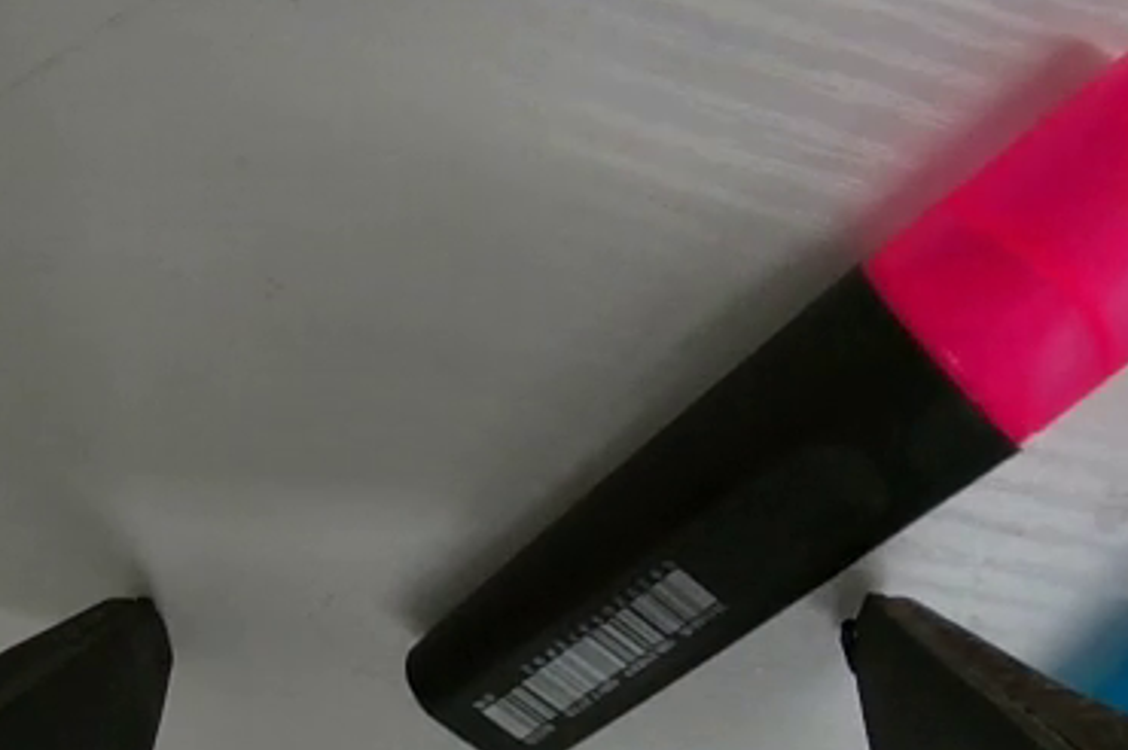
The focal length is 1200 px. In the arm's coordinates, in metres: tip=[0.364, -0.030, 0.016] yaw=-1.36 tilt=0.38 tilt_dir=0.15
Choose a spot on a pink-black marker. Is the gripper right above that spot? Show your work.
Pink-black marker: pixel (1126, 211)
Where the gripper would land: (507, 619)
Gap right in the image ≈ 0.058 m
Gap up in the image ≈ 0.056 m
Image right, in the arm's axes = (cos(yaw), sin(yaw)) = (cos(-1.36), sin(-1.36)) = (0.209, -0.978)
Image up, in the arm's axes = (-sin(yaw), cos(yaw)) = (0.978, 0.209)
Move = gap right × image right + gap up × image up = 0.058 × (0.209, -0.978) + 0.056 × (0.978, 0.209) = (0.067, -0.045) m
Target = tip + move = (0.364, -0.030) + (0.067, -0.045) = (0.431, -0.075) m
Distance to move = √(0.067² + (-0.045)²) = 0.081 m
Lined up (within 0.02 m)? 0.081 ≥ 0.02, so no
